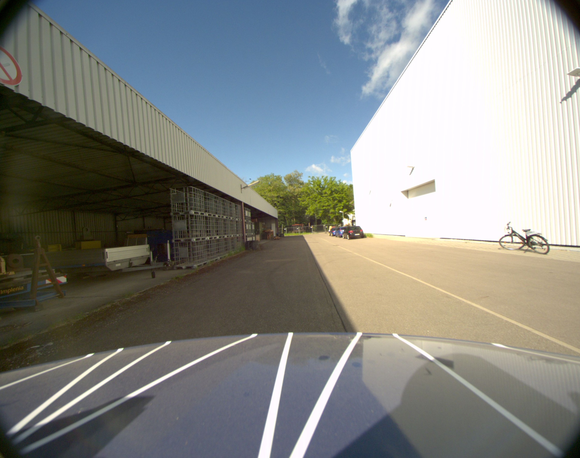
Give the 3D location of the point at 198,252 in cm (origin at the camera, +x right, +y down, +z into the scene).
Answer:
(-419, 96, 924)

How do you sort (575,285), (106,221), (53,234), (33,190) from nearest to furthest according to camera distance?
(575,285), (33,190), (53,234), (106,221)

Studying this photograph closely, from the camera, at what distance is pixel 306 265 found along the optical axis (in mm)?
9244

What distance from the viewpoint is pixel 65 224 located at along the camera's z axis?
16300mm

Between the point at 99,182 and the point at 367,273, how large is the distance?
15126mm

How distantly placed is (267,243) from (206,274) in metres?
15.8

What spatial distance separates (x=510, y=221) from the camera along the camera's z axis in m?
9.59

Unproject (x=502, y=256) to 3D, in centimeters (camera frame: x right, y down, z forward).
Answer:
(833, 98, 801)

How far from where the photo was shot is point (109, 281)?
763cm

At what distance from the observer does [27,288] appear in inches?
159

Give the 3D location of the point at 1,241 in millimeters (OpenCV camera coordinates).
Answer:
(-18178, 662, 12777)

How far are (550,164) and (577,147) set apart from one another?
88 centimetres

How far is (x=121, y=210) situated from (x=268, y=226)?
25.9m

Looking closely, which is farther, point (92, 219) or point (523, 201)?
point (92, 219)

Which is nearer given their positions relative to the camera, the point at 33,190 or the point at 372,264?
the point at 372,264

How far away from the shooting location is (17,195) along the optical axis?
1152cm

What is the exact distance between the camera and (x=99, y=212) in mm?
19053

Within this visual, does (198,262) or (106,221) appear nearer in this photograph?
(198,262)

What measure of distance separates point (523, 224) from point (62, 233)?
95.8 feet

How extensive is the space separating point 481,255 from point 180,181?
55.8 ft

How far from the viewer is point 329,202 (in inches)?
2015

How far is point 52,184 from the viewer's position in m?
10.9

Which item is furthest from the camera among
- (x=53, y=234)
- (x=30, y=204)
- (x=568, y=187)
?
(x=53, y=234)
